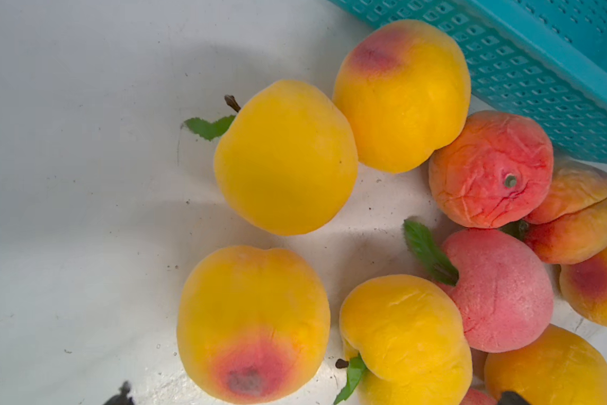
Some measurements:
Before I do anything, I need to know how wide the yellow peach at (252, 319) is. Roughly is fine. 7 cm
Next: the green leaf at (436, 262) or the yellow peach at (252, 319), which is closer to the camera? the yellow peach
